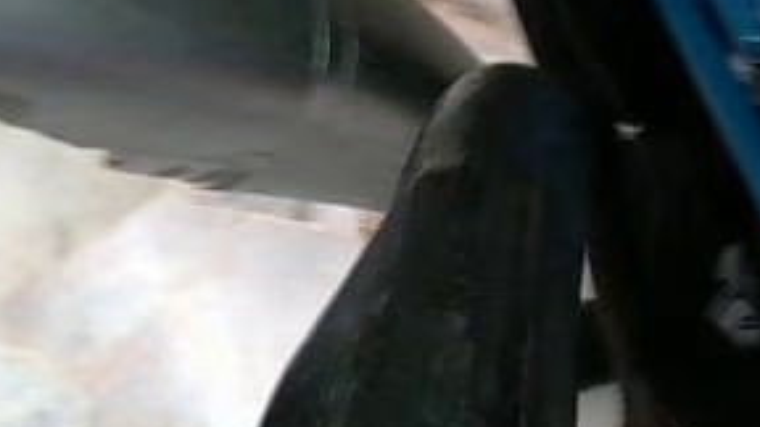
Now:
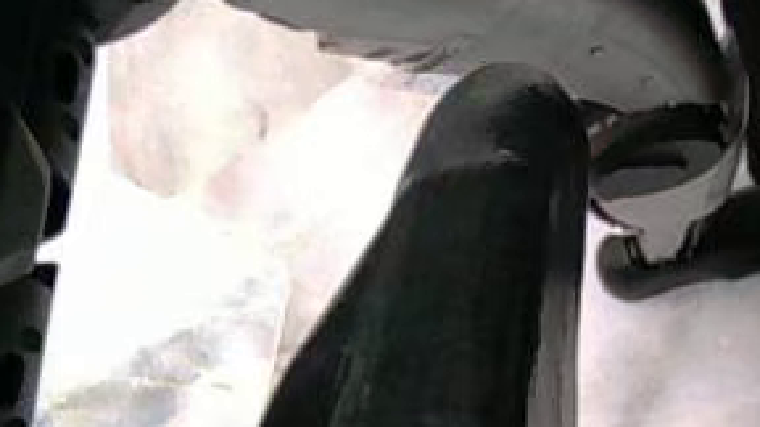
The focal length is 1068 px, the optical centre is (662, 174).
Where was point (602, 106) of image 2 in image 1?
hidden
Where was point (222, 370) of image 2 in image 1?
out of view
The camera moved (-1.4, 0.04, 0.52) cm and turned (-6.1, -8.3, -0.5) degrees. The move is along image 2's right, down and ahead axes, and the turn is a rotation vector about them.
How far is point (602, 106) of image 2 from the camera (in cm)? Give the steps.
Match in image 1: hidden, so can't triangulate
Depth by eye ≈ 42.6 cm
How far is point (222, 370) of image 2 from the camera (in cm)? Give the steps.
Match in image 1: out of view, so can't triangulate
Depth by eye ≈ 88.0 cm
